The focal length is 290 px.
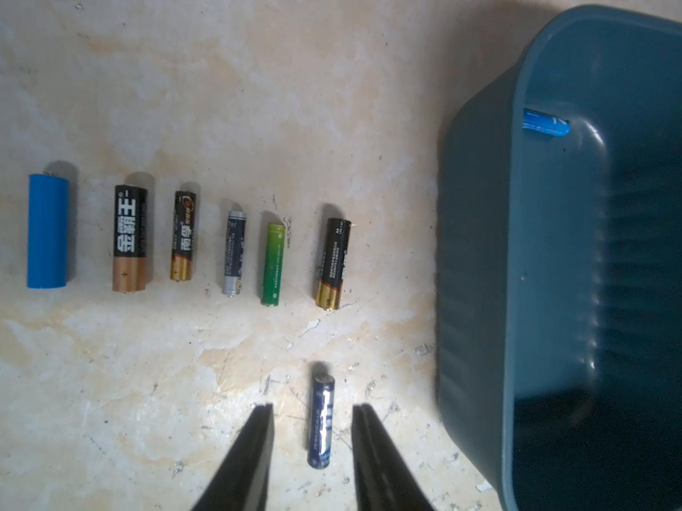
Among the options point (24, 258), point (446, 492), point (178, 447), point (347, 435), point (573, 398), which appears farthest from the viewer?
point (573, 398)

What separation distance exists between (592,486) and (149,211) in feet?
0.96

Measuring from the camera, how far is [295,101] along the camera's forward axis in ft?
0.53

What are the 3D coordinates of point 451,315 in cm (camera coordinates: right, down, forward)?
(6.4, 3.3, 17.4)

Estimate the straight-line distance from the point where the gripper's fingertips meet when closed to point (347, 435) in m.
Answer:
0.10

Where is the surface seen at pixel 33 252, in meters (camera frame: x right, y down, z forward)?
(-0.139, -0.001, 0.119)

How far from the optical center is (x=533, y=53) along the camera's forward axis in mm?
128

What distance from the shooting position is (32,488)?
0.13 metres

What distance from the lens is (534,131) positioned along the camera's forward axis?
0.688ft

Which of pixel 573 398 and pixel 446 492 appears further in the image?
pixel 573 398

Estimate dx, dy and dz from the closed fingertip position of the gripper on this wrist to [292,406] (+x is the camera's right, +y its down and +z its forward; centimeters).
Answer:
(-2.3, 3.4, 7.5)

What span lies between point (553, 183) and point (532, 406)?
15.2 cm

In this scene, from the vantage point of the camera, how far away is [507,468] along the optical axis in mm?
131

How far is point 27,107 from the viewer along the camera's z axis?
12.5 cm

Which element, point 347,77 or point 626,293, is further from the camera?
point 626,293

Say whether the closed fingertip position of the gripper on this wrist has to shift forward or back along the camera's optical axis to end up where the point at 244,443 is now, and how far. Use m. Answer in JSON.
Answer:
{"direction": "back", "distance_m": 0.029}

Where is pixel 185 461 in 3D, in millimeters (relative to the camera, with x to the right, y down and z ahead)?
(-87, 108, 153)

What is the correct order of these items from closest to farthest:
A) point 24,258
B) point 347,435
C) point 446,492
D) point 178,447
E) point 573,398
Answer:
point 24,258, point 178,447, point 347,435, point 446,492, point 573,398

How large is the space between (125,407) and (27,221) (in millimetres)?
100

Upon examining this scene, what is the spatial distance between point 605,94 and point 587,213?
7.6 cm

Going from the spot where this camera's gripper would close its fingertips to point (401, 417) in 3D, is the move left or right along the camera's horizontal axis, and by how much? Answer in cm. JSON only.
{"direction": "right", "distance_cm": 4.6}

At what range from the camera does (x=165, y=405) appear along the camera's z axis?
14.9 cm

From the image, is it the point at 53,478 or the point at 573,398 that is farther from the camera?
the point at 573,398

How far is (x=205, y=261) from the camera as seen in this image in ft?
0.50

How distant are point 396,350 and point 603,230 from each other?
0.18 meters

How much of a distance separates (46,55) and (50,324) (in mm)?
123

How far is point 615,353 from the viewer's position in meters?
0.22
